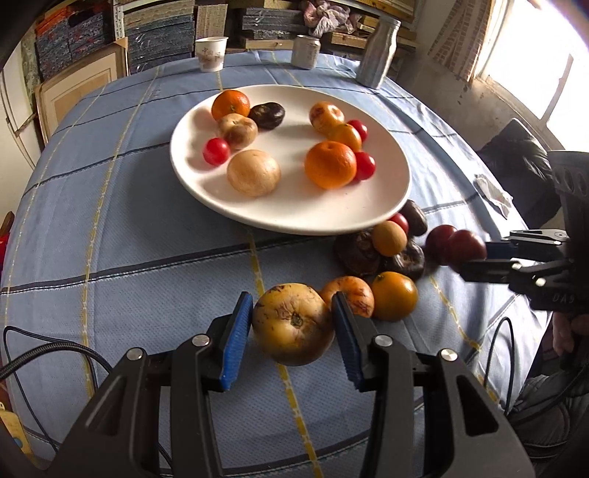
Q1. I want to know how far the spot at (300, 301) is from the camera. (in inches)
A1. 4.4 inches or so.

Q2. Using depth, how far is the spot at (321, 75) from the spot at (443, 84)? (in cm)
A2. That's roughly 137.5 centimetres.

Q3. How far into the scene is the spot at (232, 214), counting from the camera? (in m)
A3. I'd say 0.148 metres.

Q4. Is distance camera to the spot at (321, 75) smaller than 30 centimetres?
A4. no

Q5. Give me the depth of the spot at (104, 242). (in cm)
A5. Roughly 15.8 centimetres from the viewpoint.

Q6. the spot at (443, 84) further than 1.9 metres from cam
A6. no

